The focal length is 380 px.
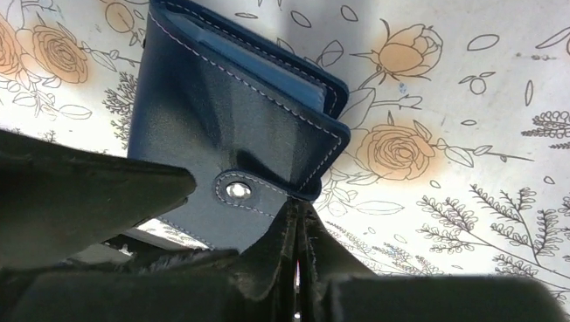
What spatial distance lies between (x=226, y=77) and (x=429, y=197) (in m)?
0.09

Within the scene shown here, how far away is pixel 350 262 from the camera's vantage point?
0.290 feet

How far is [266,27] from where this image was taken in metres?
0.13

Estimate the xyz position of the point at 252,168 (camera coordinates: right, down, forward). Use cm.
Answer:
(-1.2, 0.3, 14.3)

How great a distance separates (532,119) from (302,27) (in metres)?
0.08

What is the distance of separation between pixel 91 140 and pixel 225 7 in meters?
0.11

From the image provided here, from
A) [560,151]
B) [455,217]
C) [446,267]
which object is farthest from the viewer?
[446,267]

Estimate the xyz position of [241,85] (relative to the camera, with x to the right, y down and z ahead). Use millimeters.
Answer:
(-14, -24, 122)

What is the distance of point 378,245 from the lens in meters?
0.18

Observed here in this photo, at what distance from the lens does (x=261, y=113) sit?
0.13 m

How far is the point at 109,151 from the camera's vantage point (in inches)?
7.81

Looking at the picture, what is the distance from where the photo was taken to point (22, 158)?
0.336ft

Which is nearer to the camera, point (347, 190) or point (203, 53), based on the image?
point (203, 53)

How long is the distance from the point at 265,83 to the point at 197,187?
5.9cm

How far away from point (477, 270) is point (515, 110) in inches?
3.27

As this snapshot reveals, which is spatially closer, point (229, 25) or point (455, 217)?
point (229, 25)

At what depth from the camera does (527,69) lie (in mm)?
106

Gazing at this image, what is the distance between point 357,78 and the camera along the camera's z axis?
126 mm

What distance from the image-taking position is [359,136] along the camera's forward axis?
14.1 cm

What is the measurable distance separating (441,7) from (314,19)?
3.8cm

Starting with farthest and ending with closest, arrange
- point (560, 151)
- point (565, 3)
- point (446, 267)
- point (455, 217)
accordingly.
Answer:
point (446, 267) → point (455, 217) → point (560, 151) → point (565, 3)

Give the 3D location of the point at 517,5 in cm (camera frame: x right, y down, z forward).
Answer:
(6.2, -4.1, 9.8)
